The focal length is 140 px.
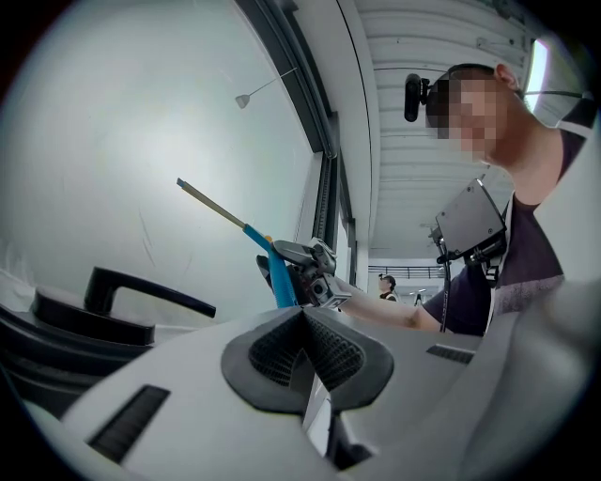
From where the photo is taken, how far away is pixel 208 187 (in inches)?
8.49

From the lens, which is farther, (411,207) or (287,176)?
(411,207)

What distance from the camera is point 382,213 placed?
237.9 centimetres

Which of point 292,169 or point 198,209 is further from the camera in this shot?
point 292,169

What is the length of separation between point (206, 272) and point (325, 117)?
662mm

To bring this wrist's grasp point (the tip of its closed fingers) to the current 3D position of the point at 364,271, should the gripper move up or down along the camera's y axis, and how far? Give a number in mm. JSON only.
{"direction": "down", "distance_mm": 620}

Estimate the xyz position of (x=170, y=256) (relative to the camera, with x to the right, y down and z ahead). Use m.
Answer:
(-0.189, 0.026, 0.163)

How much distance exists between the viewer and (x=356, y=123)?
1.007m

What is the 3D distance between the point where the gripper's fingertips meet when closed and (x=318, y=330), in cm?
2.9

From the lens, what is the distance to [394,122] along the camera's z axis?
1.055 m

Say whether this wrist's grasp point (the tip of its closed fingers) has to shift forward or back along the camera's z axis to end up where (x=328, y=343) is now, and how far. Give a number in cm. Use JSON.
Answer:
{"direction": "back", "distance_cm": 3.6}

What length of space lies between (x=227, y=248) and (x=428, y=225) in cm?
350.3

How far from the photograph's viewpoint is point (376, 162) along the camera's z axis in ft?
4.599

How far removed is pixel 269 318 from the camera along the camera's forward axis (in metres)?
0.085

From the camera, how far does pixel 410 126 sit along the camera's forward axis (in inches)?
40.41

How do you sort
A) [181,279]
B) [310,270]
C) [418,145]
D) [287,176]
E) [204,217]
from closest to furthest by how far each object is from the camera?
[181,279]
[204,217]
[310,270]
[287,176]
[418,145]

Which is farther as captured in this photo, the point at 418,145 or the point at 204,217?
the point at 418,145

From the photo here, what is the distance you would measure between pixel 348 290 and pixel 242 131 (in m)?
0.423

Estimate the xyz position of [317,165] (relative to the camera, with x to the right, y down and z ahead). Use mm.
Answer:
(78, -329, 593)

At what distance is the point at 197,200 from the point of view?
0.202 meters

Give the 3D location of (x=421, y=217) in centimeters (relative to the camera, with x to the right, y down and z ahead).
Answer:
(229.9, -41.2, 221.5)

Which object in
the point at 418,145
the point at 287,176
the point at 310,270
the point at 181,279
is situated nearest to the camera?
the point at 181,279

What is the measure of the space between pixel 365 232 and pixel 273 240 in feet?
8.767

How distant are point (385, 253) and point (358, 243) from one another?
1.477 meters

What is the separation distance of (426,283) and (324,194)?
583.2 centimetres

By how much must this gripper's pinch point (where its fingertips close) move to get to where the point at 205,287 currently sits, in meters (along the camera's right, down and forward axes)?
(-0.172, 0.029, 0.101)

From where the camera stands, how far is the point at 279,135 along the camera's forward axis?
392mm
